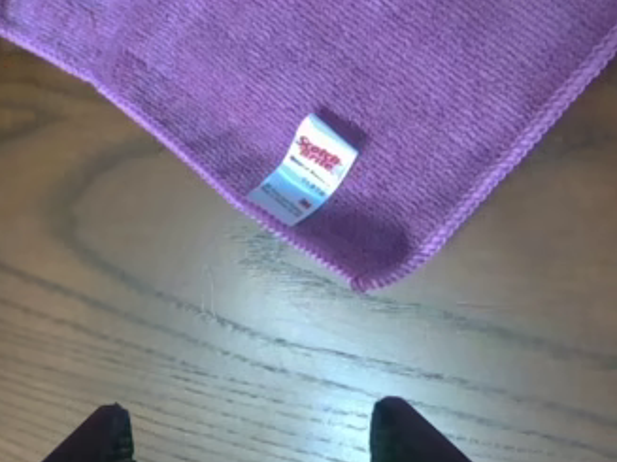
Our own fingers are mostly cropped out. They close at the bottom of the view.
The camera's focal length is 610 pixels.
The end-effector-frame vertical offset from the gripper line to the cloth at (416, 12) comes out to 0.053 metres up.
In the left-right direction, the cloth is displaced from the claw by 0.053 metres to the right.
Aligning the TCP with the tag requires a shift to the right.
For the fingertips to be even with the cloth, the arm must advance 0.123 metres.
